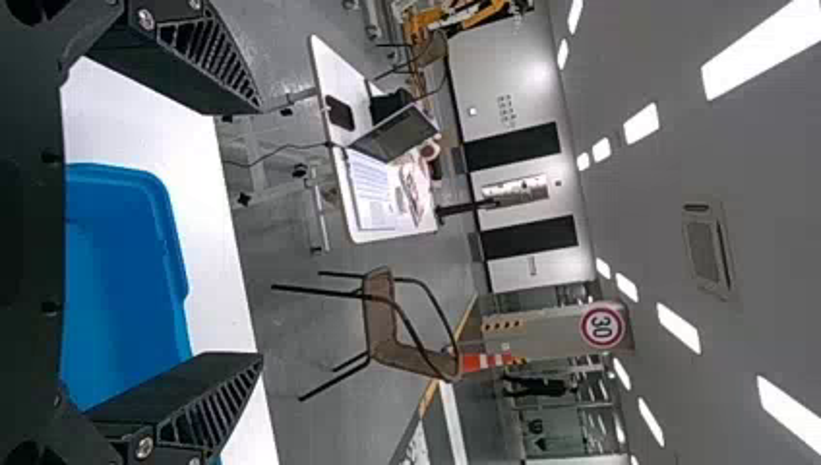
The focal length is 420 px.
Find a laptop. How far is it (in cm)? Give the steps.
Location: (397, 136)
Edges: (367, 155), (425, 116)
Span in pixels = √((425 − 367)² + (155 − 116)²) = 70 px
Physical span ≈ 22.0 cm
Depth = focal length × physical span ÷ span in pixels = 420 × 22.0 ÷ 70 = 132.0 cm
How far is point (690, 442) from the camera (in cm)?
520.2
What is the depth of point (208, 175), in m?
0.565
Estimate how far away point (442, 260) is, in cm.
601.2
